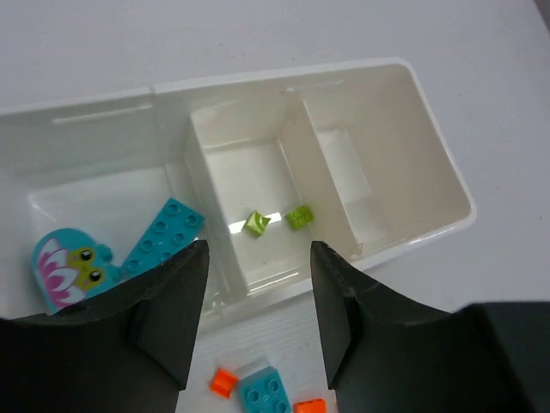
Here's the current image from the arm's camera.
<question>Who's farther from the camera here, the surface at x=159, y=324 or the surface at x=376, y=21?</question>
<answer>the surface at x=376, y=21</answer>
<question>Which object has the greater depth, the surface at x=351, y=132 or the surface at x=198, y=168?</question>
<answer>the surface at x=351, y=132</answer>
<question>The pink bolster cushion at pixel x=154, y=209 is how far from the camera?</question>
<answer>not in the image</answer>
